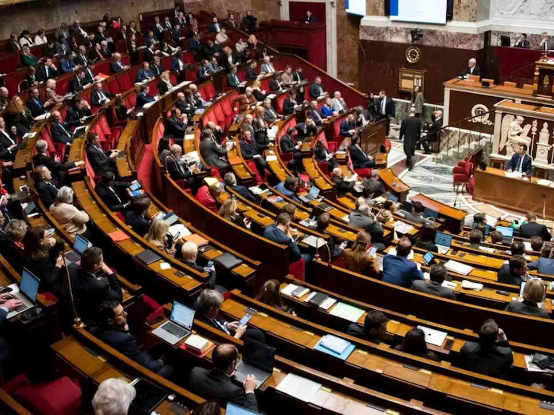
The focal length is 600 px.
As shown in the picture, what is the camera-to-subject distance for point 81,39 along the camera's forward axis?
44.9 feet

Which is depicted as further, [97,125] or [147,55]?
[147,55]

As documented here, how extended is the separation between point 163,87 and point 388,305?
7837 millimetres

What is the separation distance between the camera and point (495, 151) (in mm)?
11893

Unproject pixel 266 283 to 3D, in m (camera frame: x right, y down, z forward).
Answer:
(-0.09, 0.64, 5.12)

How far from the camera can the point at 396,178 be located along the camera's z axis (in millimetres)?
10259

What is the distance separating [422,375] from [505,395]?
542mm

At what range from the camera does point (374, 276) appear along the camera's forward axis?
19.8 feet

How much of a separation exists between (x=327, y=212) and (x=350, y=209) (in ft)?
3.10

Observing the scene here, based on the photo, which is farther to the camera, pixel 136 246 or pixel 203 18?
pixel 203 18

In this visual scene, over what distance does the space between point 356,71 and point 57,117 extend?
968 cm

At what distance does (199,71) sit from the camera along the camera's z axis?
13.1 metres

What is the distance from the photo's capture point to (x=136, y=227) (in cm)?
652

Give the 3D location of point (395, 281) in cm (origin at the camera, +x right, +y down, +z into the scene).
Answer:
(115, 72, 581)

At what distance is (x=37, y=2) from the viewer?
1393 centimetres

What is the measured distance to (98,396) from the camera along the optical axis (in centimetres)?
334

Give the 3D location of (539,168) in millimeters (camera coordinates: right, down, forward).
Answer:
(4927, -742, 11210)

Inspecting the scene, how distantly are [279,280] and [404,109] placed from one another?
407 inches

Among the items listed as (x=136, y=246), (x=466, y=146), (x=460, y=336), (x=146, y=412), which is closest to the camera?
(x=146, y=412)

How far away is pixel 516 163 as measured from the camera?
34.3ft

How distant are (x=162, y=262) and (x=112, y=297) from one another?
3.21 feet

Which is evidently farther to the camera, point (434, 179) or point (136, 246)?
point (434, 179)

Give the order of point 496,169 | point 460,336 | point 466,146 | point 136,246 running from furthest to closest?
point 466,146
point 496,169
point 136,246
point 460,336
